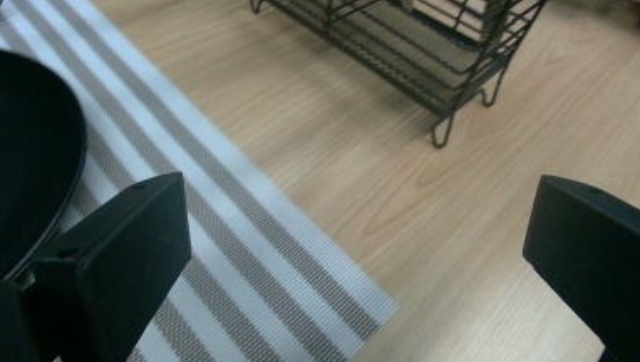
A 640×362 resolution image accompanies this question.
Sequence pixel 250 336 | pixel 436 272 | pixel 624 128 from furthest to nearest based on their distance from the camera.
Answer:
pixel 624 128
pixel 436 272
pixel 250 336

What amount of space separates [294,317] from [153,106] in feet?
0.564

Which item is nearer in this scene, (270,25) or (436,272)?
(436,272)

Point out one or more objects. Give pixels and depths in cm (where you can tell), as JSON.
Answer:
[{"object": "plate", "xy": [9, 168], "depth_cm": 20.7}, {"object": "rack", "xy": [402, 32]}, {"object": "mat", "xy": [245, 252], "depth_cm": 19.8}]

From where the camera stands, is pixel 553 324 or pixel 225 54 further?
pixel 225 54

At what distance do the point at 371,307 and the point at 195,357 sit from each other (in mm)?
87

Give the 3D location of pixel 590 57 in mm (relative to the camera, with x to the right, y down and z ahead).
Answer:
(238, -108, 313)

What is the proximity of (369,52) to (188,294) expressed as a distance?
0.221 metres

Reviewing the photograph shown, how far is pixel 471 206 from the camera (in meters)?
0.223

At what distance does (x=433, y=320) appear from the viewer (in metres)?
0.185

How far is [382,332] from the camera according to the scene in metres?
0.181

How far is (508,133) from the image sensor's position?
259 millimetres

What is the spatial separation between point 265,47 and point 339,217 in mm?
161

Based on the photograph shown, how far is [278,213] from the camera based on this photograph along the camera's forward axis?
0.212 metres

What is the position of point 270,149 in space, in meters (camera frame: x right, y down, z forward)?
(-0.032, -0.020, 0.237)

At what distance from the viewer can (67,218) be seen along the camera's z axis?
0.202 m

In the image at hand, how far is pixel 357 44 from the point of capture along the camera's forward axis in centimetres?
29.9

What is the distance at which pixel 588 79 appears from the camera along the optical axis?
297 millimetres
